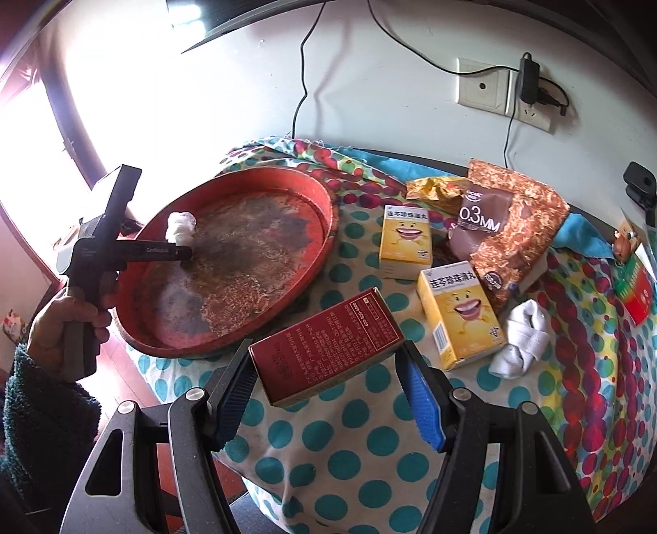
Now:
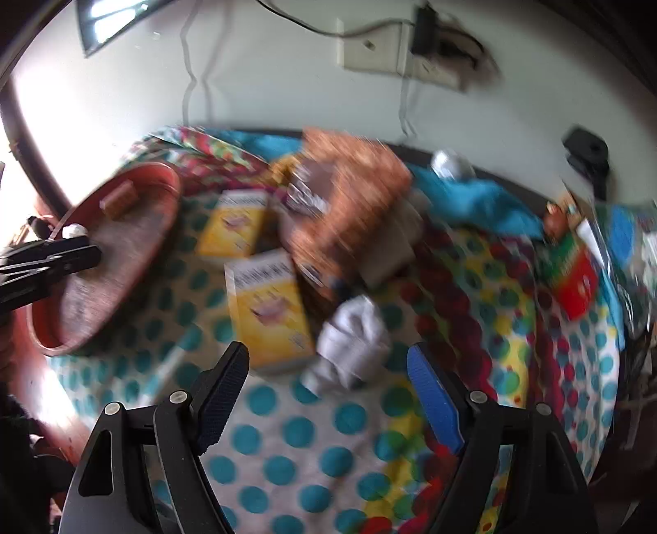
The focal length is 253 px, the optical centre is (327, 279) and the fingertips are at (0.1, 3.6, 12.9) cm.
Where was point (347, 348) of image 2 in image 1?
[530, 337]
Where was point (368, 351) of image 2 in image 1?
[544, 338]
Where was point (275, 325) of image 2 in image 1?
[475, 321]
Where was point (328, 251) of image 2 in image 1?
[513, 261]
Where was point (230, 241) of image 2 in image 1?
[413, 249]
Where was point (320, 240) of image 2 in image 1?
[508, 253]
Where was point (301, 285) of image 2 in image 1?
[484, 289]
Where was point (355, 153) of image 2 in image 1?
[521, 184]
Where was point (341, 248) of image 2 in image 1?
[524, 260]
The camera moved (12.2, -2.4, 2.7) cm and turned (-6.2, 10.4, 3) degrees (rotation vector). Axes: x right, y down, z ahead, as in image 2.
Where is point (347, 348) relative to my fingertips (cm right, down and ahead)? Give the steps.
Match in image 1: (530, 337)
Lens distortion: too large to triangulate
Estimated depth ≈ 15.7 cm
Right of the camera = (x − centre x) × depth / focal length = (347 − 327) × 15.7 / 253 = 1.2 cm
Down from the camera = (y − centre y) × depth / focal length = (348 − 279) × 15.7 / 253 = 4.3 cm
Offset = (right, down, depth) − fingertips = (1.2, 4.3, 15.7) − (0.1, 3.6, 12.9) = (1.1, 0.7, 2.8) cm
Between the fingers? no
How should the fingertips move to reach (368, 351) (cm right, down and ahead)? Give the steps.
Match in image 1: (544, 338)
Lens distortion: too large to triangulate
Estimated depth ≈ 15.4 cm
Right of the camera ≈ 2.6 cm
Down from the camera ≈ 4.6 cm
Offset = (right, down, depth) − fingertips = (2.6, 4.6, 15.4) − (0.1, 3.6, 12.9) = (2.5, 1.0, 2.5) cm
Between the fingers? no
